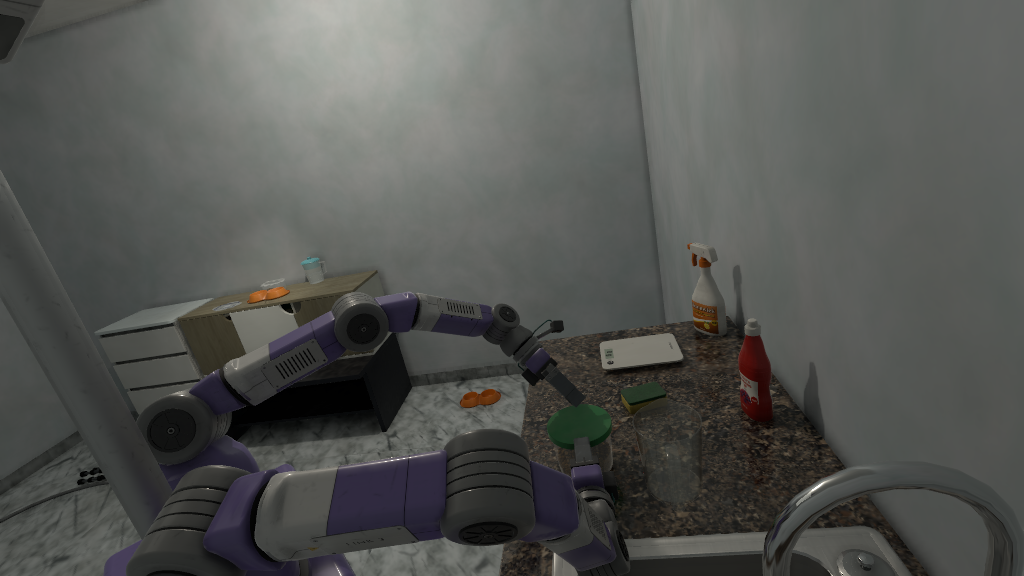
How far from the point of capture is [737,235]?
4.225 feet

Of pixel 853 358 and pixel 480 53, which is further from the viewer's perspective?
pixel 480 53

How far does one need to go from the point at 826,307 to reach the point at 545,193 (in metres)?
2.142

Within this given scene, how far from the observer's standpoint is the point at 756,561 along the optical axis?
744mm

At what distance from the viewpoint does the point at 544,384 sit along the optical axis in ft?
4.397

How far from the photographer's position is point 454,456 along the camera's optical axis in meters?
0.487

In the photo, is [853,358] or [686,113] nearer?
[853,358]

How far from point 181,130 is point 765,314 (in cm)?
342.8

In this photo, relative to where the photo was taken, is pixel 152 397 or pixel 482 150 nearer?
pixel 482 150

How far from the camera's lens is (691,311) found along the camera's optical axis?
6.961 ft

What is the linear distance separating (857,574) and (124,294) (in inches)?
171.19

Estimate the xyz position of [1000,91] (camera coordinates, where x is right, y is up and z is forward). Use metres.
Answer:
(0.449, 0.181, 0.438)

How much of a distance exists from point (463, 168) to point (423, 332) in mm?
1154

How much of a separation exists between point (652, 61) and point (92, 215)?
373.2 cm

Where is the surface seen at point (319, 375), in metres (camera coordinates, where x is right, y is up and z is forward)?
(-1.134, -0.516, 2.807)

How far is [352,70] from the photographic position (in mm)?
2754

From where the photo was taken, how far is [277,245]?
3.192 m

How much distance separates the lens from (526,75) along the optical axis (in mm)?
2655

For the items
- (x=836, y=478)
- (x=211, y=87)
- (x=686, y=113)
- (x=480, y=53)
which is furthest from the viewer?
(x=211, y=87)

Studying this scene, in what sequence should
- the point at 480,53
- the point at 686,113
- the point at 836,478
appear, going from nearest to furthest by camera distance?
the point at 836,478 < the point at 686,113 < the point at 480,53

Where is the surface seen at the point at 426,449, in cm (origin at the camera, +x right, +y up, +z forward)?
(-48.5, -91.6, 270.0)

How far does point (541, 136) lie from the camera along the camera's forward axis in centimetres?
275.7

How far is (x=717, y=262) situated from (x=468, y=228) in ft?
5.763
